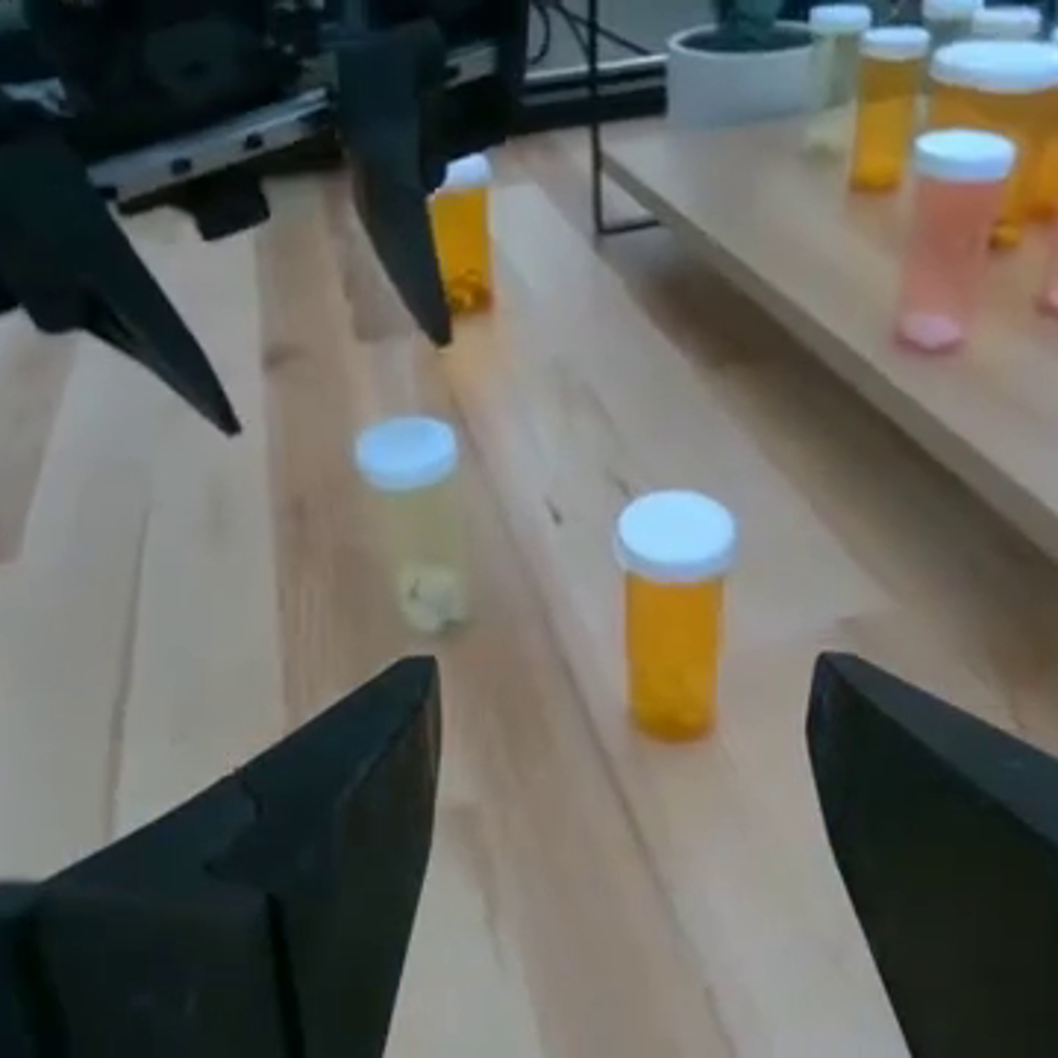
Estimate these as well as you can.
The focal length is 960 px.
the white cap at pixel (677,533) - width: 3cm
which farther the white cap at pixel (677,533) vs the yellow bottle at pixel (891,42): the yellow bottle
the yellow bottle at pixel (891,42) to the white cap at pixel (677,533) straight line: 28cm
